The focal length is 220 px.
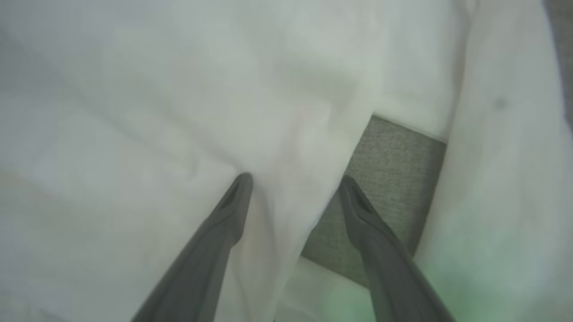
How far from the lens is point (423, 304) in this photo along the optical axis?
0.055 metres
